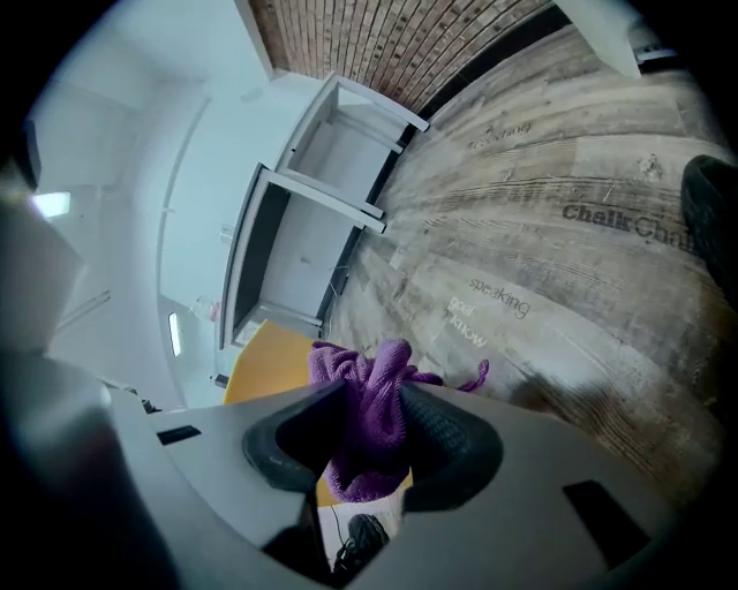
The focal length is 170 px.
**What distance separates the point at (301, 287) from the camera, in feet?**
approx. 5.6 feet

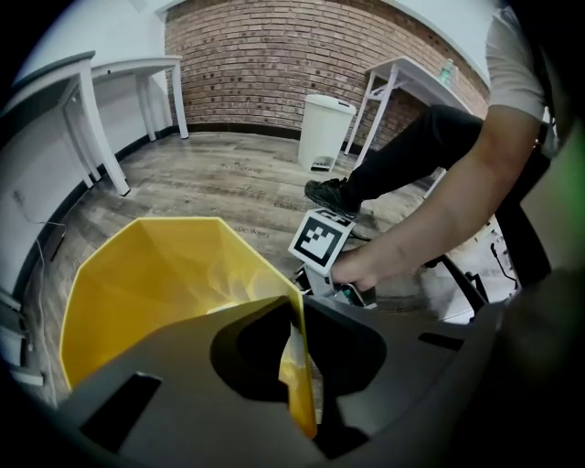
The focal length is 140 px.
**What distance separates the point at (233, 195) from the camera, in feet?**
approx. 1.8 feet

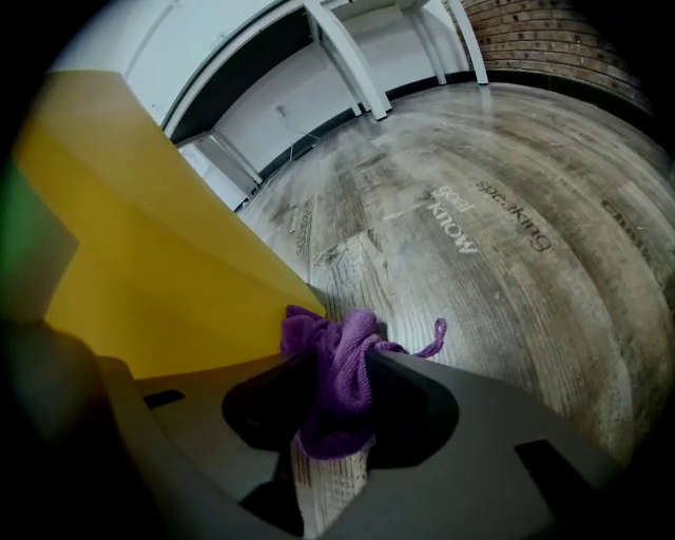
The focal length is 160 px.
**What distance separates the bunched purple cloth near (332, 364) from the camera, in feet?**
approx. 0.3 feet

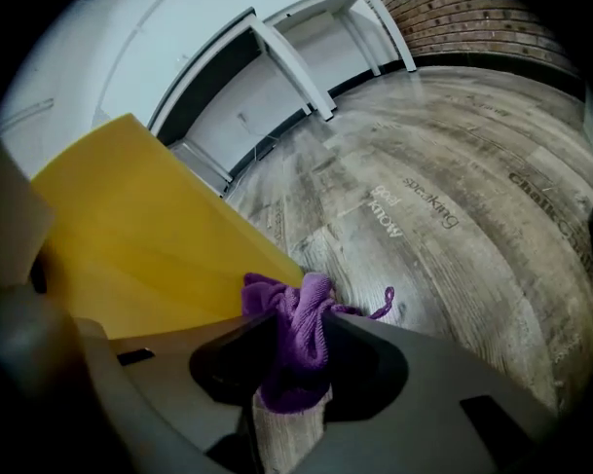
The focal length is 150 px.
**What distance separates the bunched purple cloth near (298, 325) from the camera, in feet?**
approx. 0.3 feet

